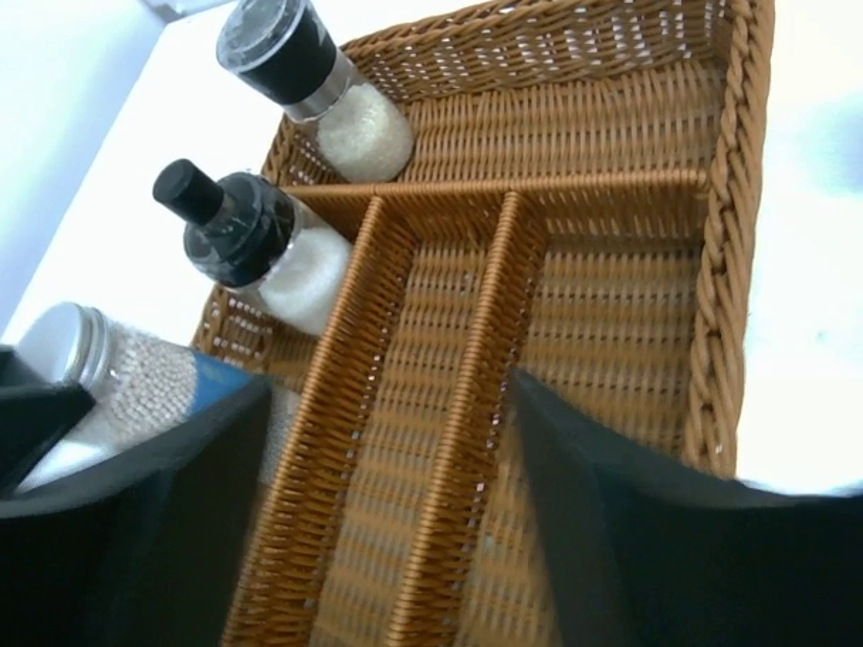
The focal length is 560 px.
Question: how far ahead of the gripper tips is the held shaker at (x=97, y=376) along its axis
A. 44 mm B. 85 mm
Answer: A.

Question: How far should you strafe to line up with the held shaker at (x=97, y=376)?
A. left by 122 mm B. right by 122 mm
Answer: A.

